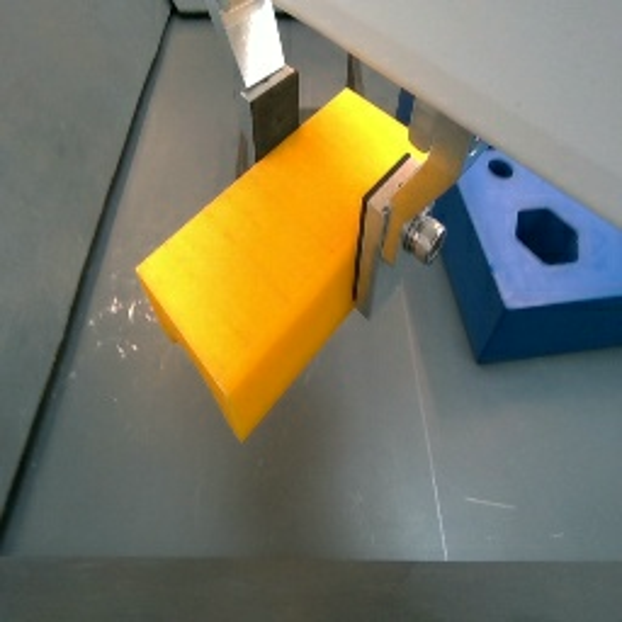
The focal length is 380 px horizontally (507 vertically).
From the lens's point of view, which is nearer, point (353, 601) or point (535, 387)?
point (353, 601)

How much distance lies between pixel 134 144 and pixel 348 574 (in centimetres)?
35.1

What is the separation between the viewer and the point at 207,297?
4.64 inches

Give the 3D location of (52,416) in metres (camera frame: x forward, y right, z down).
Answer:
(0.246, -0.165, 0.052)

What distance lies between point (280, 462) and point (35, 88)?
306mm

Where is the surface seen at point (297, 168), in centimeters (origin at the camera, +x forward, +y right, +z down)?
(14.1, -0.2, -4.0)

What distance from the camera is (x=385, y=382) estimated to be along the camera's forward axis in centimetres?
25.8

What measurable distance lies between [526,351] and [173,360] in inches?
9.64

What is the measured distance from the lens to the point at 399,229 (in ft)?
0.372

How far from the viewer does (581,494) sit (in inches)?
8.86

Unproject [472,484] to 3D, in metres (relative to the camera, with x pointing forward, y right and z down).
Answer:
(0.227, 0.102, 0.079)

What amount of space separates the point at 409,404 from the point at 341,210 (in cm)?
15.1

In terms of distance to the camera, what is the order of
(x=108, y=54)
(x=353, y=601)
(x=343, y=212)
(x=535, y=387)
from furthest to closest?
(x=108, y=54), (x=535, y=387), (x=353, y=601), (x=343, y=212)

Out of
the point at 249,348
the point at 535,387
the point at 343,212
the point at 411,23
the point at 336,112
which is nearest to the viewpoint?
the point at 411,23

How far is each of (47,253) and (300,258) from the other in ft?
0.787

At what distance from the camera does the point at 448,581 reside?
18.8 centimetres

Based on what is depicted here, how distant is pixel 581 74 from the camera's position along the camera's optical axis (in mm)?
54

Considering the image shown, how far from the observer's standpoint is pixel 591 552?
0.211 meters

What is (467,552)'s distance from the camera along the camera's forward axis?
0.211 m

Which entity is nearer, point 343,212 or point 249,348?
point 249,348

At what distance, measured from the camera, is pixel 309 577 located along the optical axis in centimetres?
19.0

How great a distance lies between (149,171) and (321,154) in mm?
270

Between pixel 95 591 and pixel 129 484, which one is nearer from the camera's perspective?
pixel 95 591
